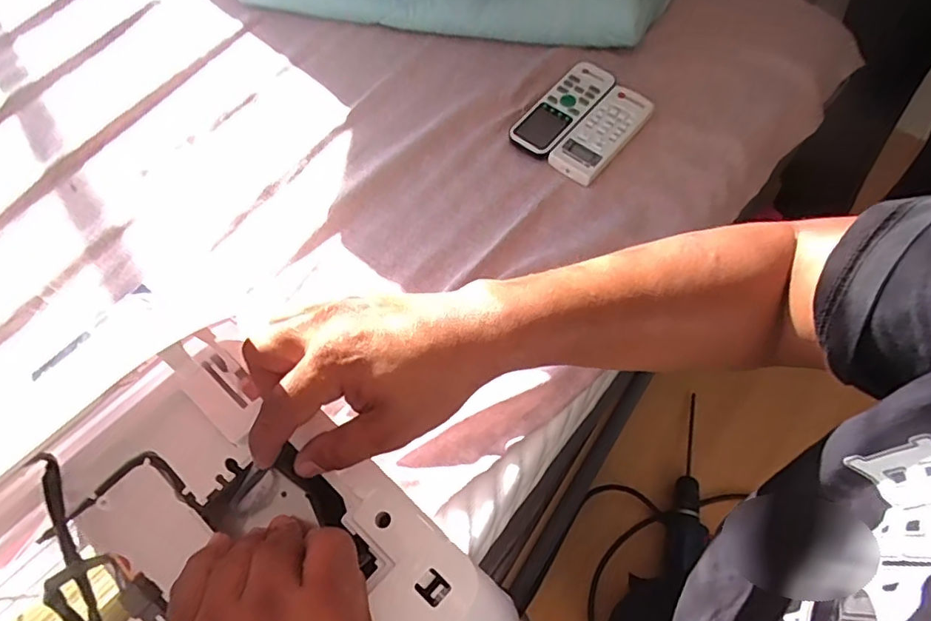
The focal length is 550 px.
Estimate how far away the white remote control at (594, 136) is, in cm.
61.8
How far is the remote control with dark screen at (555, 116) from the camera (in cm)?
63.4
